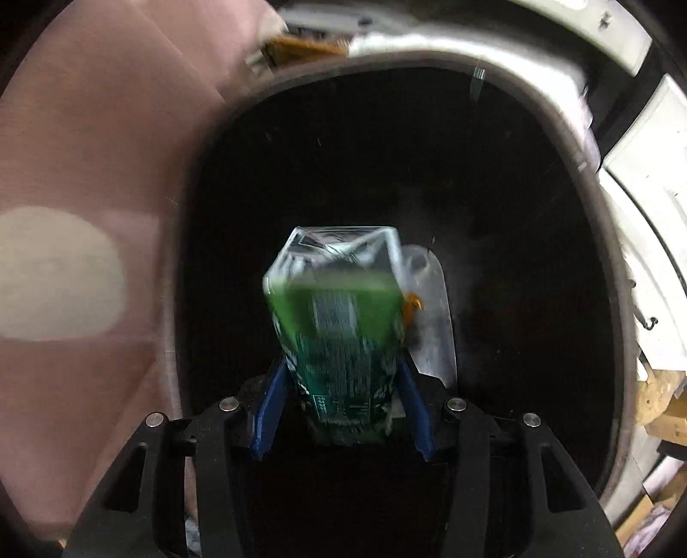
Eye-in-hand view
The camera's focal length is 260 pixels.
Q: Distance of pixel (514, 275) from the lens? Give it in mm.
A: 162
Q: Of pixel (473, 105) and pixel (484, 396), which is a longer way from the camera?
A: pixel (484, 396)
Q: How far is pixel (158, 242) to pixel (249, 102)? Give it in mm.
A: 92
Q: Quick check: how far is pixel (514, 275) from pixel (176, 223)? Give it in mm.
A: 210
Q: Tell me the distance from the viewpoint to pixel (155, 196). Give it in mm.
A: 104
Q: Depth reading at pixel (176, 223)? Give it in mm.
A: 103
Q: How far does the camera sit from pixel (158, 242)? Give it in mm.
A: 102
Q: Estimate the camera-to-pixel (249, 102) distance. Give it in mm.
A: 116
